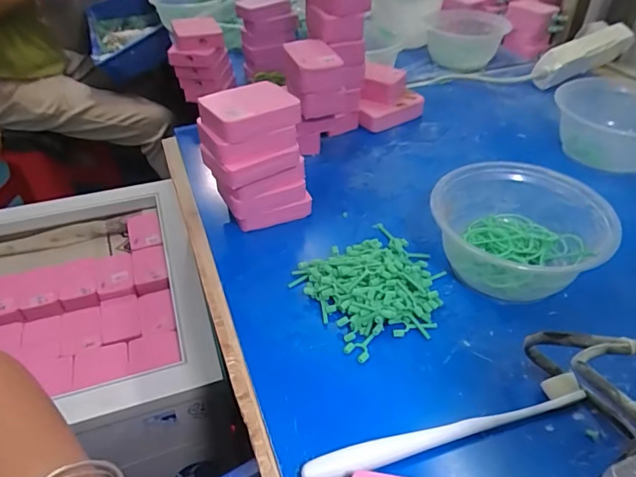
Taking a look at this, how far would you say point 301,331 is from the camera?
1.162 feet

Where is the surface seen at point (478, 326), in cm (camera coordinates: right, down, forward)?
(12.0, 6.6, 35.7)

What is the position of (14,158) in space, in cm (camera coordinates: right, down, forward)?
(-72.6, -19.2, 114.1)

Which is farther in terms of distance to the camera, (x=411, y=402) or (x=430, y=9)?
(x=430, y=9)

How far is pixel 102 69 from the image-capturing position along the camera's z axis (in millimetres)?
1159

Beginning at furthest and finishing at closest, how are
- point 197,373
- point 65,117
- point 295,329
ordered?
point 65,117, point 197,373, point 295,329

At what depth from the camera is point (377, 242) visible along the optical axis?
411 millimetres

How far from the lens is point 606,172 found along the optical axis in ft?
1.71

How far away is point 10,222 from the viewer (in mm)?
704

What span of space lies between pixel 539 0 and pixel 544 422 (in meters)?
0.74

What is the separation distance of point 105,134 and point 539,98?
971mm

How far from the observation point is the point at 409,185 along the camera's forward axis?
1.636ft

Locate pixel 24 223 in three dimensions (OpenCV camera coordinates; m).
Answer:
(-0.435, -0.022, 0.707)

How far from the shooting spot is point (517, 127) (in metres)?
0.59

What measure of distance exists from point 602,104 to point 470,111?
5.96 inches

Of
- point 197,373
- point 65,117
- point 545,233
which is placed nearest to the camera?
point 545,233

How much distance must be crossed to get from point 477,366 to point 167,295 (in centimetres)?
42.2

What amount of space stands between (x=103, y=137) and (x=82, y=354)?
30.13 inches

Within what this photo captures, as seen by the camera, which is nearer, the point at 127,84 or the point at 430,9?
the point at 430,9

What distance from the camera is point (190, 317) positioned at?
589 mm

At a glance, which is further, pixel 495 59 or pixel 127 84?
pixel 127 84

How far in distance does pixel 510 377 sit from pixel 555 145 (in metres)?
0.35

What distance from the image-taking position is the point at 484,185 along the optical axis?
41.8 centimetres
